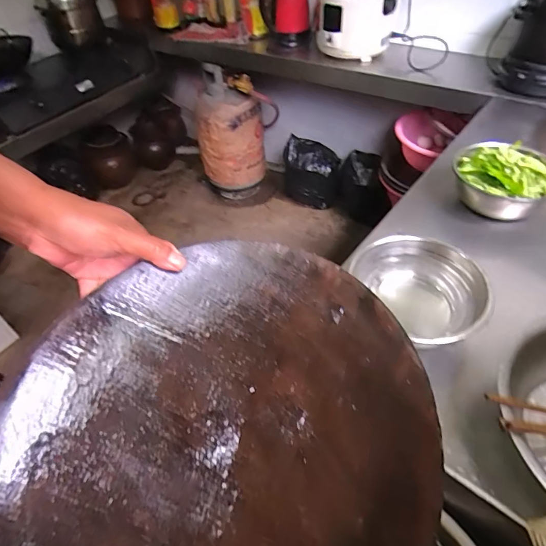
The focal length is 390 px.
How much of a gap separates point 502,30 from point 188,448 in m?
1.402

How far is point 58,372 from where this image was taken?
30.9cm

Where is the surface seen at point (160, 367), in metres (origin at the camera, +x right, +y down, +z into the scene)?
(-0.095, 0.079, 0.338)

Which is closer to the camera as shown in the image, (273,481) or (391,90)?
(273,481)

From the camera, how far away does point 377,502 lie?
392mm

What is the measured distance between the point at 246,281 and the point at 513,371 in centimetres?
36.0

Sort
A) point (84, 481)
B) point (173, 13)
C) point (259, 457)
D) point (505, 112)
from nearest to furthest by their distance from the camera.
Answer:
point (84, 481)
point (259, 457)
point (505, 112)
point (173, 13)

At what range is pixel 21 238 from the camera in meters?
0.320

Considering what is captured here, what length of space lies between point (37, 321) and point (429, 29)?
2.118 metres

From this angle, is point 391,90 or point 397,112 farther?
point 397,112

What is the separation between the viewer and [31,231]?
312 mm

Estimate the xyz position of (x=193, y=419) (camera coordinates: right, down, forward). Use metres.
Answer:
(-0.068, 0.124, 0.345)

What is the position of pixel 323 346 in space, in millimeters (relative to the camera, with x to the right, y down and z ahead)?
(50, 73, 397)

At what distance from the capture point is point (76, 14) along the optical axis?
1597mm

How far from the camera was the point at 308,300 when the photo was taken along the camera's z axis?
396mm

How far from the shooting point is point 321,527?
1.218 ft

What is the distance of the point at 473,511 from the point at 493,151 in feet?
2.022

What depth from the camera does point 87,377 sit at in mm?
317

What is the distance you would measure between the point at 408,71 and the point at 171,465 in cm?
133.9

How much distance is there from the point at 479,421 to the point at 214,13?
5.964ft

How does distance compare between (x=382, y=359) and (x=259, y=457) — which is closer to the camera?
(x=259, y=457)

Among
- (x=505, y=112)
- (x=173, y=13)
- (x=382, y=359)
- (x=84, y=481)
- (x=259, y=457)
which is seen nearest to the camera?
(x=84, y=481)

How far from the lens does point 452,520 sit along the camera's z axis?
49.1 centimetres
